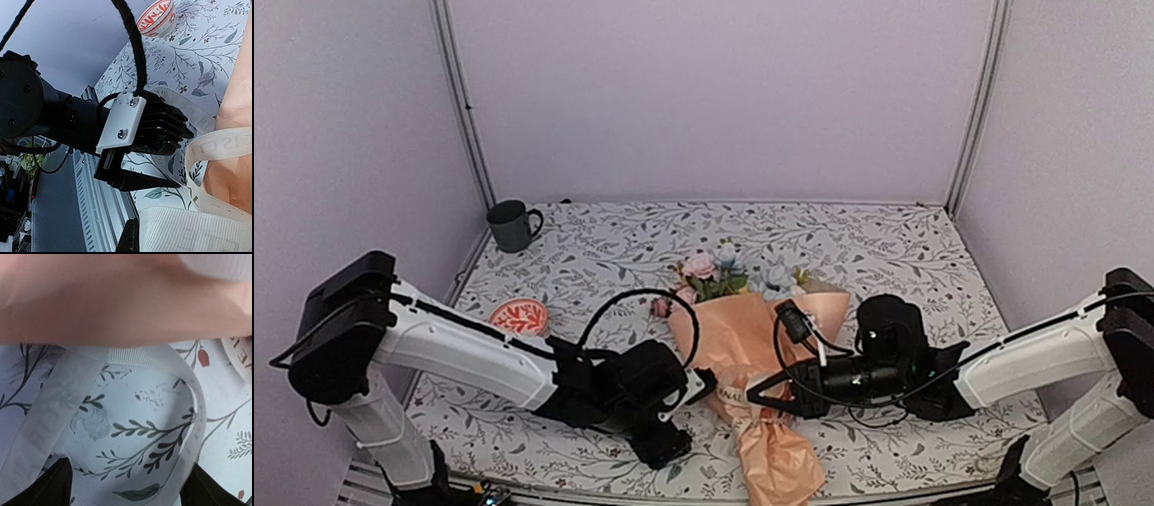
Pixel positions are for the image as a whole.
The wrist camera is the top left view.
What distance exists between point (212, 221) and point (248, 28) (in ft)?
0.568

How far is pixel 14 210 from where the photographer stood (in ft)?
9.127

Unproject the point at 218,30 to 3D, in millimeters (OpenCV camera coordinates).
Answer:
(158, -167, 282)

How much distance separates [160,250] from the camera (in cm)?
6.3

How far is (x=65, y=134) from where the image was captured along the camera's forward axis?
19.8cm

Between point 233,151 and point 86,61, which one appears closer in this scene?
point 233,151

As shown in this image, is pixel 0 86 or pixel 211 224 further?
pixel 0 86

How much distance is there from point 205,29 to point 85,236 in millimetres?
451

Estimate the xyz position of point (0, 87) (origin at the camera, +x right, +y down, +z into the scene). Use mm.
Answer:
(-94, -29, 124)

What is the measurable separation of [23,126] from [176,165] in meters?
0.189

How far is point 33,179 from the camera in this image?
0.758m

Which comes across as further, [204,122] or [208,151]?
[204,122]

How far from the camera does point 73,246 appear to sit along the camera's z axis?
0.343 meters

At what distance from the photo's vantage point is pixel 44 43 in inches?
23.28

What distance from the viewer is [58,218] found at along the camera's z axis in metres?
0.450

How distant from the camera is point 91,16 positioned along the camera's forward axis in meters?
0.585

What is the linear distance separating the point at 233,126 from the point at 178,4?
1.472ft
